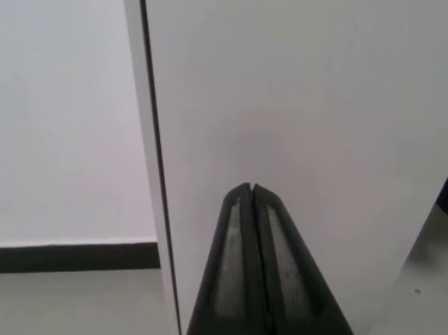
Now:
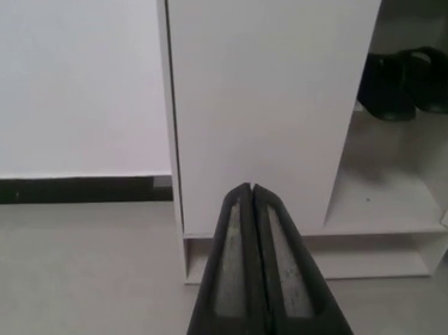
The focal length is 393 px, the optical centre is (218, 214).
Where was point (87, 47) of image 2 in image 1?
[53, 97]
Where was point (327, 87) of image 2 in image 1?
[392, 192]
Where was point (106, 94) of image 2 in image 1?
[81, 153]
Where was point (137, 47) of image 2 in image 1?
[118, 97]
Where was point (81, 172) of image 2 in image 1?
[55, 239]
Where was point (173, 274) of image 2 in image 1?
out of view
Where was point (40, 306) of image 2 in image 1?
out of view
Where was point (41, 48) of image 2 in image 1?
out of view
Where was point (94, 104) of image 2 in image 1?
[66, 164]
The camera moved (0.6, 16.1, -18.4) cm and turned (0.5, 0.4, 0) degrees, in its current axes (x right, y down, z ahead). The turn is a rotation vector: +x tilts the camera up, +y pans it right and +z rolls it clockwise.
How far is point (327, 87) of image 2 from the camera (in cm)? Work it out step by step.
In image 1: (392, 192)
Lens distortion: small
With the camera's turn undone = (392, 192) rotated by (-0.5, -0.4, 0) degrees = (389, 196)
Parallax in y = 196 − 87 = 109 px
Pixels from centre = 196 − 214 = -18 px
Depth = (focal length × move down − pixels from centre × move ahead) / parallax = (393 × 16.1 − (-18) × (-18.4)) / 109 = (6327.3 − 331.2) / 109 = 5996.1 / 109 = 55.0 cm
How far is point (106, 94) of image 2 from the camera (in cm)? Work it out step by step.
In image 1: (81, 153)
Lens distortion: small
With the camera's turn undone = (81, 153) rotated by (-0.5, -0.4, 0) degrees = (78, 156)
Parallax in y = 156 − 94 = 62 px
Pixels from centre = 156 − 214 = -58 px
Depth = (focal length × move down − pixels from centre × move ahead) / parallax = (393 × 16.1 − (-58) × (-18.4)) / 62 = (6327.3 − 1067.2) / 62 = 5260.1 / 62 = 84.8 cm
